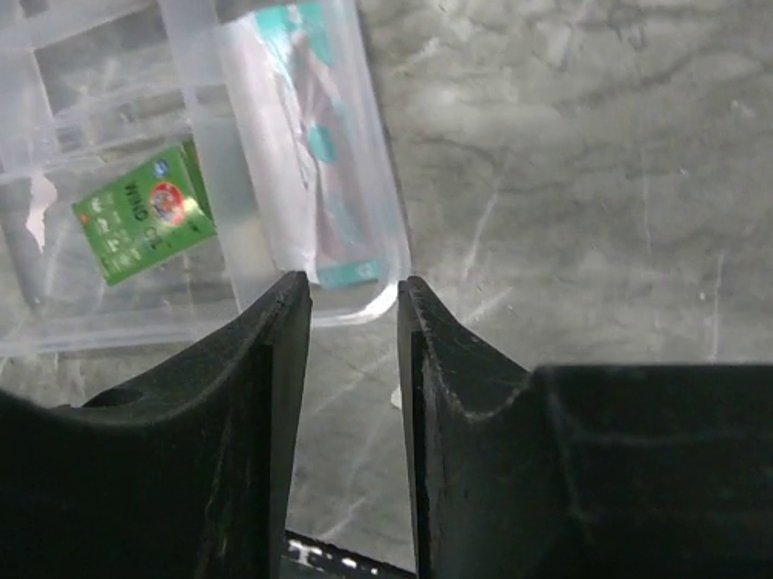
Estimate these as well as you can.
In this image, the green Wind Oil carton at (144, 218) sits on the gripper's left.
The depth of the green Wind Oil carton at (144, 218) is 21.2 centimeters.
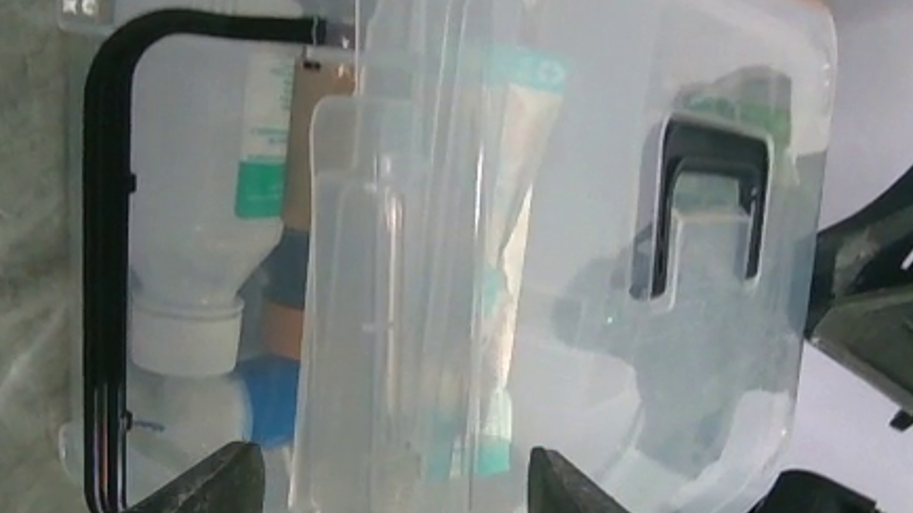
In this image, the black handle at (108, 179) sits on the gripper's left.
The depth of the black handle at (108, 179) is 14.8 centimeters.
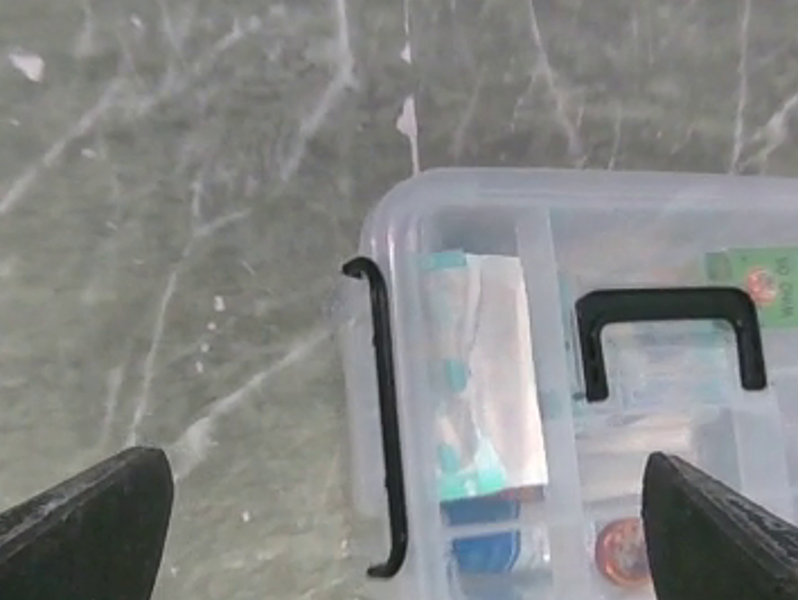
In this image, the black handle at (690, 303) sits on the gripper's right.
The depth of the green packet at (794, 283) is 35.2 centimeters.
